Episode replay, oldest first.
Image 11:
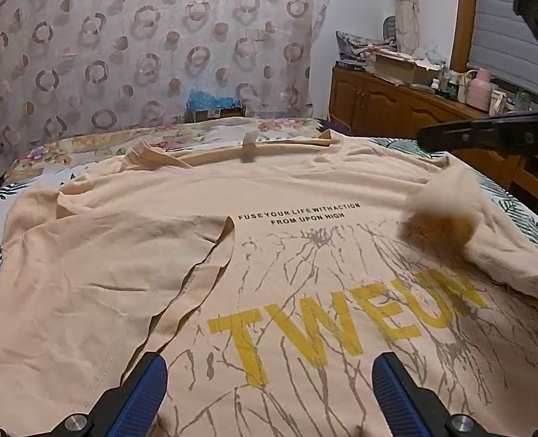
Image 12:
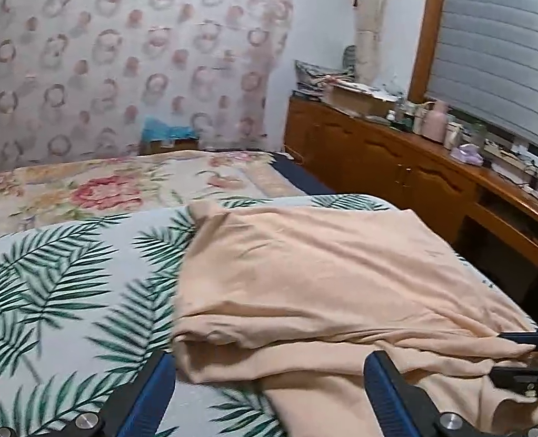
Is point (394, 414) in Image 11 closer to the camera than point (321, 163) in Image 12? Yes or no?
yes
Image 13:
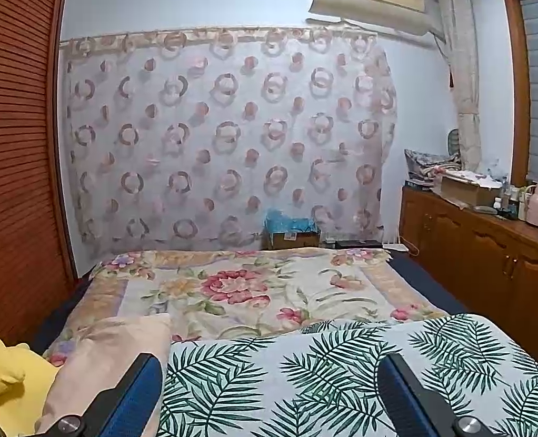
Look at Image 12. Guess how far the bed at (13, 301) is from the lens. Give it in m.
0.208 meters
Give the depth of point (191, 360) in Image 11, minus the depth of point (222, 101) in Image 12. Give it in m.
-1.894 meters
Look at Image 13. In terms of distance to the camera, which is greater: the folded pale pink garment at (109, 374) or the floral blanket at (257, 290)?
the floral blanket
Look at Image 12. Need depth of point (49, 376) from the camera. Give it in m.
0.159 meters
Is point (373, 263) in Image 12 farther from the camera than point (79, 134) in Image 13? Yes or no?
no
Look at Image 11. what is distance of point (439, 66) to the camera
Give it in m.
1.625 meters
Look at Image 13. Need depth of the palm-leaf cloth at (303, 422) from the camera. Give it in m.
0.290 meters
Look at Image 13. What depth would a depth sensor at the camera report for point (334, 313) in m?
1.001 meters
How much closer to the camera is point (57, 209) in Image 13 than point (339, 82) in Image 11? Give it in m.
1.096 meters
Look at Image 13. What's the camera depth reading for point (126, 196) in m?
1.987 meters
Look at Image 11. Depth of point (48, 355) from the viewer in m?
0.128 meters
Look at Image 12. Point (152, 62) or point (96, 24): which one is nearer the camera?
point (96, 24)
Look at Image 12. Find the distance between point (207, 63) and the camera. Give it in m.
1.877 meters
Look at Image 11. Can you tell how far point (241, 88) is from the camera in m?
1.996 meters
